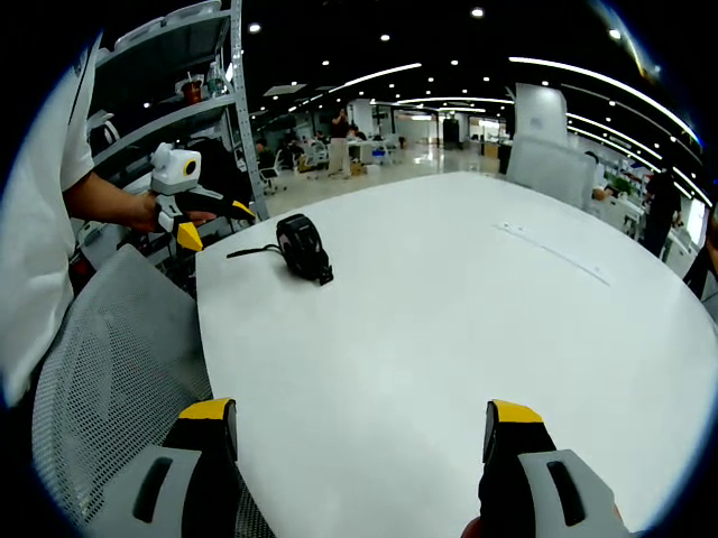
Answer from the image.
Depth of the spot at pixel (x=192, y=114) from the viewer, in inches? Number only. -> 22.5
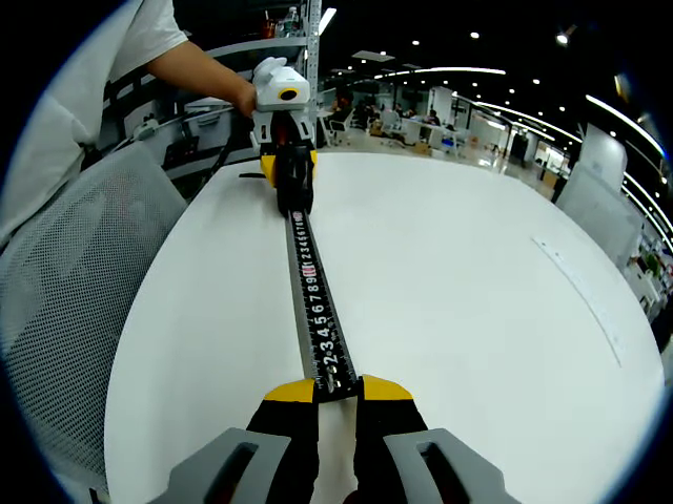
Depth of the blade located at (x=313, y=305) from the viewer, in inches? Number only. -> 6.2
